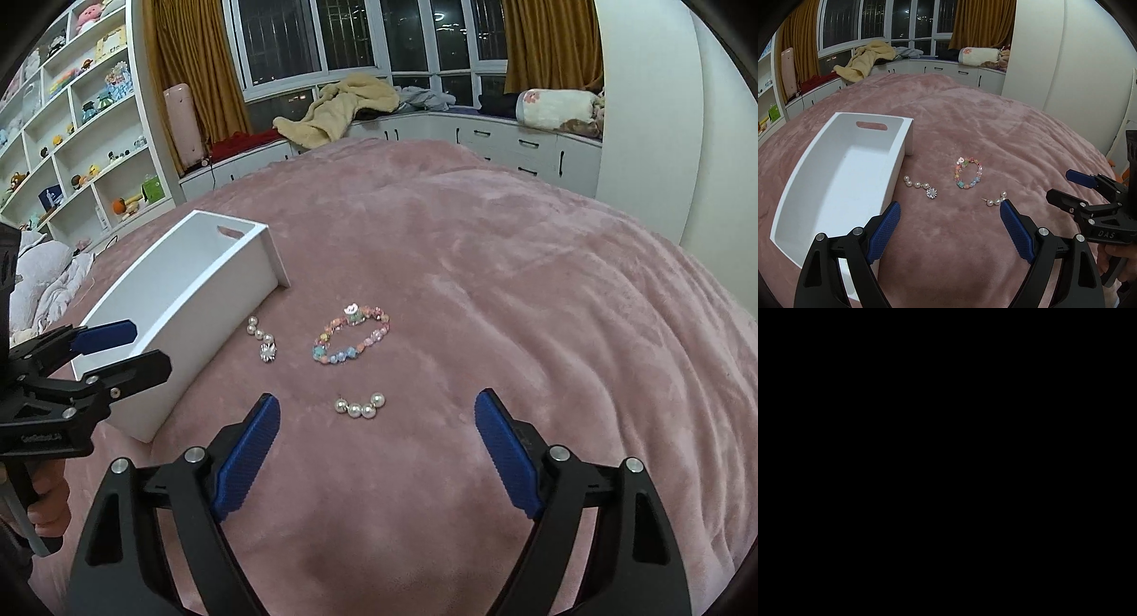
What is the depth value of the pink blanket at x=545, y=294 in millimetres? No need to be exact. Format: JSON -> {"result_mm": 289}
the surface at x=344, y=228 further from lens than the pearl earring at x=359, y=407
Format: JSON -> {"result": true}
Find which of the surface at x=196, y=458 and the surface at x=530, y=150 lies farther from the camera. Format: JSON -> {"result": "surface at x=530, y=150"}
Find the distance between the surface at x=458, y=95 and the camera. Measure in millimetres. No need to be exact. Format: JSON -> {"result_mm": 2039}
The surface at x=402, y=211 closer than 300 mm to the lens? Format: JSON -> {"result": false}
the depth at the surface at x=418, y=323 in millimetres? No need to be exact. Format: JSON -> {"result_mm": 297}
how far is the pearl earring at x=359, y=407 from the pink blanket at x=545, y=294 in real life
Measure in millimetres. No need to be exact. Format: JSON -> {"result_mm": 233}
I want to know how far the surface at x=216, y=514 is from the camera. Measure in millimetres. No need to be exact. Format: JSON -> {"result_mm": 55}
